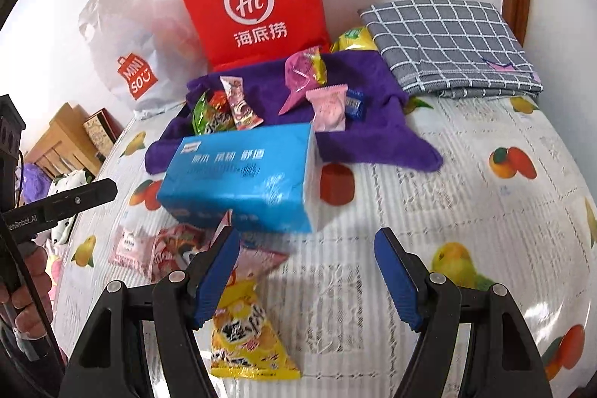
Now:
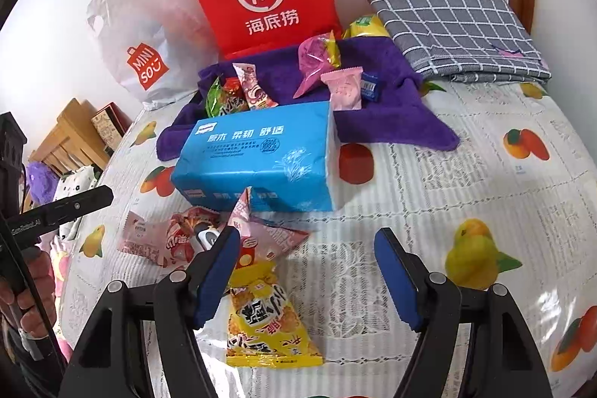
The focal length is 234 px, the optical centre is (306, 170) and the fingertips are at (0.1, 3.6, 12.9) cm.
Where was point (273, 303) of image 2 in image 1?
[251, 322]
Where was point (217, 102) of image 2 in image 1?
[203, 118]
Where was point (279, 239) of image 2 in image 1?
[260, 259]
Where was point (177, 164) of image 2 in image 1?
[163, 181]
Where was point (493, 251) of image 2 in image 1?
[472, 274]
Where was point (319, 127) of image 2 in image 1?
[298, 152]
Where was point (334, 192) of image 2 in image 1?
[313, 215]
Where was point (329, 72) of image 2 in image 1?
[314, 89]
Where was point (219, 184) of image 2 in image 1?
[202, 205]
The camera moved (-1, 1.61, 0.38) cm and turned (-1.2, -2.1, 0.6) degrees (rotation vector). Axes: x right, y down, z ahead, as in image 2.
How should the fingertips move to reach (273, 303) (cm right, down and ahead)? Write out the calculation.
In image 1: (251, 322)
Lens distortion: too large to triangulate
Depth ~ 12.7 cm
Right of the camera ~ -2.1 cm
Down from the camera ~ 8.2 cm
Offset = (right, down, depth) - fingertips = (-2.1, 8.2, 12.7) - (0.1, 3.6, 12.9) = (-2.2, 4.6, -0.2) cm
Would the fingertips close on that exact spot? no
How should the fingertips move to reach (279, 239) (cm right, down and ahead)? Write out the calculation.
In image 1: (260, 259)
Lens distortion: too large to triangulate
Depth ~ 17.7 cm
Right of the camera ~ -2.1 cm
Down from the camera ~ 5.4 cm
Offset = (right, down, depth) - fingertips = (-2.1, 5.4, 17.7) - (0.1, 3.6, 12.9) = (-2.2, 1.8, 4.8) cm
Would the fingertips close on that exact spot? no
